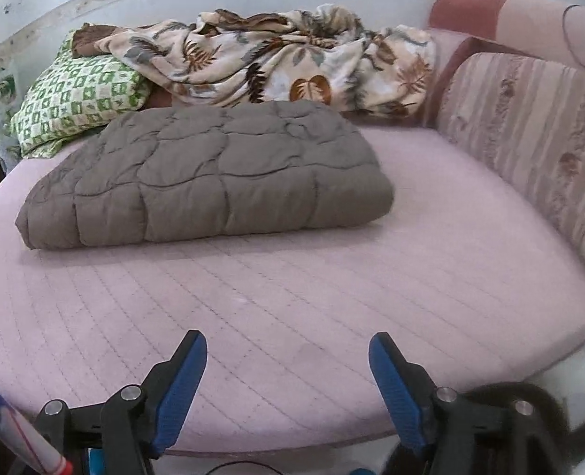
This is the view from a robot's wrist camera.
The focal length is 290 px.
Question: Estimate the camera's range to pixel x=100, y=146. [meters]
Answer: I'd estimate 0.372 m.

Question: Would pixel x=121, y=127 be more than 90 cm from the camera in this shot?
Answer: no

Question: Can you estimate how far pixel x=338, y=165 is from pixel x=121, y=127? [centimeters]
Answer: About 37.7 cm.

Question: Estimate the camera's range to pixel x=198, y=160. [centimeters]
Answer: Around 32.3 cm.

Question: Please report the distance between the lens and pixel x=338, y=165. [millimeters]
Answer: About 334 mm.

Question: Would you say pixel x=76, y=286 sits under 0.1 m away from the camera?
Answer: no

